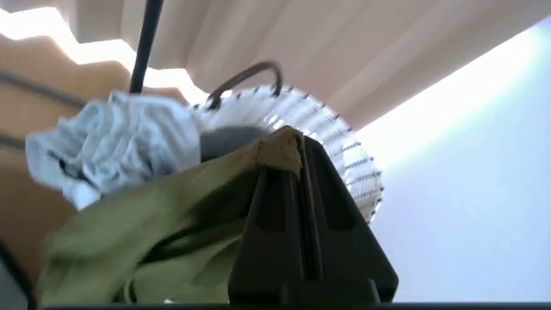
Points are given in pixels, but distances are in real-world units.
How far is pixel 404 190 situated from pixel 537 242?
0.960 ft

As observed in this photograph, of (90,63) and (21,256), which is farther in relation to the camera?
(90,63)

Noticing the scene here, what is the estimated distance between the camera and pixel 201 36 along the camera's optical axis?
82.0cm

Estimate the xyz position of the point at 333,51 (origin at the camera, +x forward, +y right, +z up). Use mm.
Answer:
(798, 162, 298)

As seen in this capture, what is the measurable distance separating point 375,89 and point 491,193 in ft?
1.385

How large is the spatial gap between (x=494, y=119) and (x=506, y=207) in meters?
0.200

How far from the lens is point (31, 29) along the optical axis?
0.698 m

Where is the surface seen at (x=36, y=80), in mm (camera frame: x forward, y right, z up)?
(672, -586, 184)

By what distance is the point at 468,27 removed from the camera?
25.98 inches

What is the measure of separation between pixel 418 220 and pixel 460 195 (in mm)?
118

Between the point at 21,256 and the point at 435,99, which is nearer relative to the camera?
the point at 21,256

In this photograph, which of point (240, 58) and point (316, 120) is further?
point (240, 58)

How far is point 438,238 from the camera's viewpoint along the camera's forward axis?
671 mm

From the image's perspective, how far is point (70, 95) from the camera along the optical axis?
0.703 metres

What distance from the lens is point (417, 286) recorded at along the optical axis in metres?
0.685

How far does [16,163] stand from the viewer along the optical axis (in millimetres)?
609

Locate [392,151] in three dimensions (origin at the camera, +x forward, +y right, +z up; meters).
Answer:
(0.847, 0.348, 0.014)

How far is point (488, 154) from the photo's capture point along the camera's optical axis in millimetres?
630

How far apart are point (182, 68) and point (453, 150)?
0.807 m

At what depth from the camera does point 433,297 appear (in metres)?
0.655

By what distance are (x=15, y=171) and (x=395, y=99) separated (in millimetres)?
990
